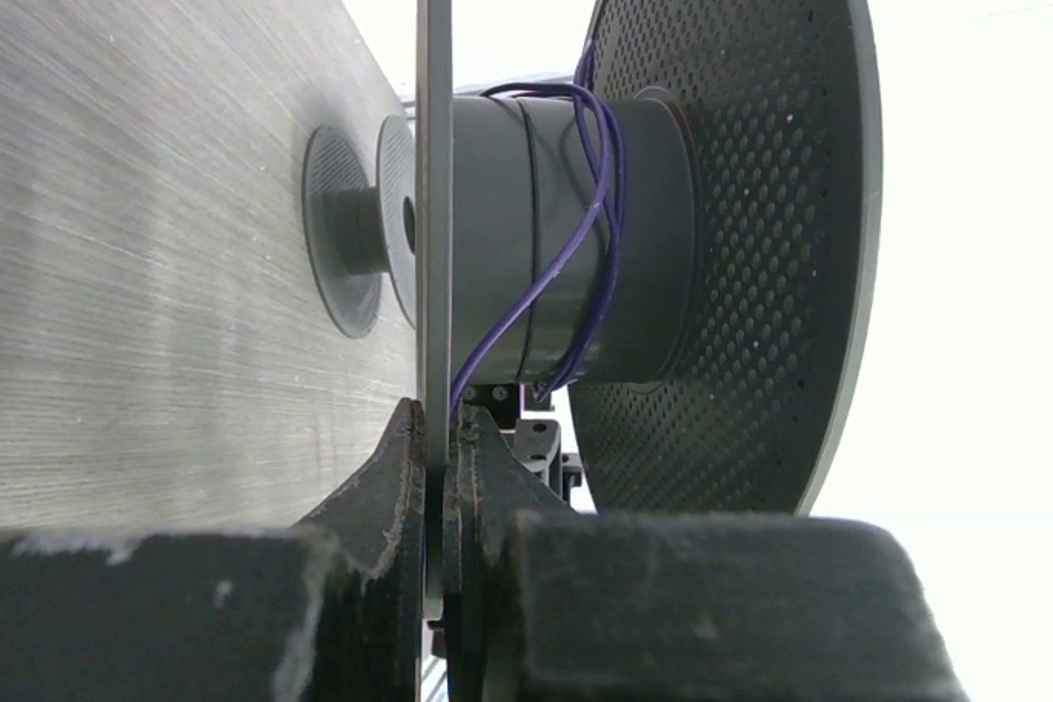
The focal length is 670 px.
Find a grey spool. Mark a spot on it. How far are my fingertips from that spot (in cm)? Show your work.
Where the fingertips would meet: pixel (445, 416), depth ≈ 14.9 cm
Grey spool: pixel (357, 214), depth ≈ 59.3 cm
Forward = object depth − fingertip depth = 59.3 − 14.9 = 44.4 cm
Right of the fingertips ≈ -8.8 cm
Down from the fingertips ≈ -12.6 cm
Total distance = √(forward² + right² + down²) = √(44.4² + (-8.8)² + (-12.6)²) = 47.0 cm
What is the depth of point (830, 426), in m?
0.146
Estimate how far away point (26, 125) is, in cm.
26.3
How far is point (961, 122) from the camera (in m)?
0.794
